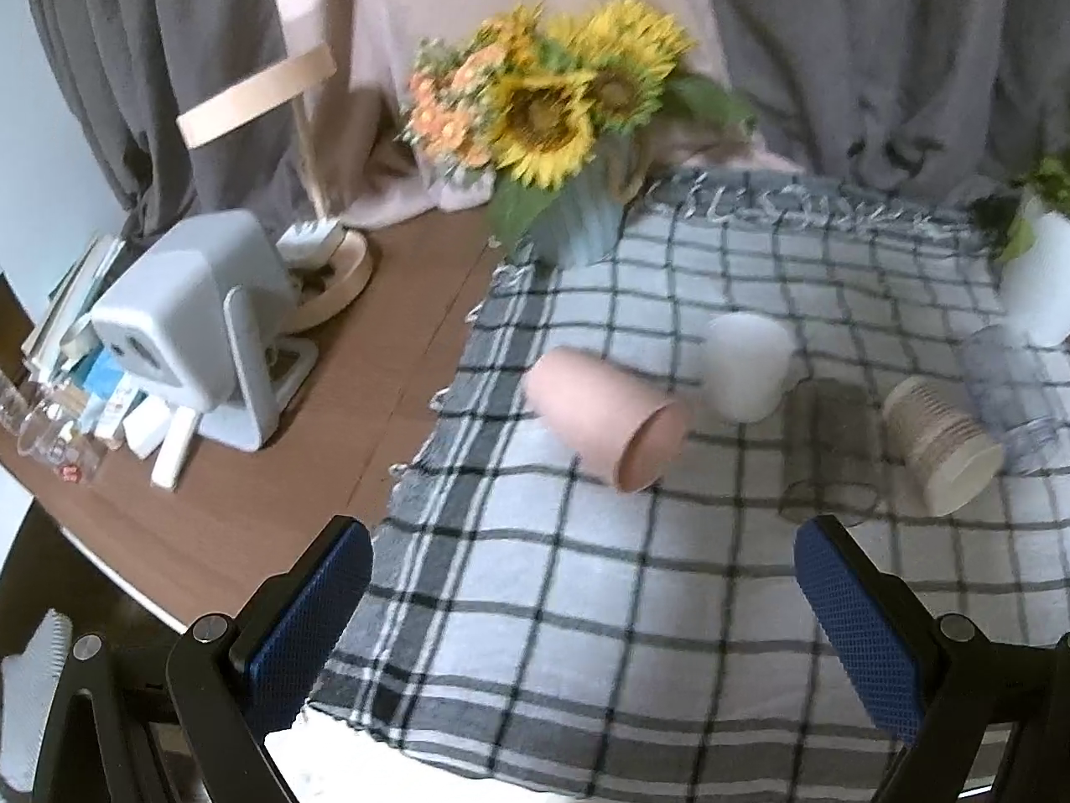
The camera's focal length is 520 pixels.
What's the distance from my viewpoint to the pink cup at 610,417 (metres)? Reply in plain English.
Relative to the camera, the pink cup at 610,417 sits at a depth of 0.321 metres.

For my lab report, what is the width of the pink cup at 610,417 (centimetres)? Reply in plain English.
Side to side, the width of the pink cup at 610,417 is about 6.7 centimetres.

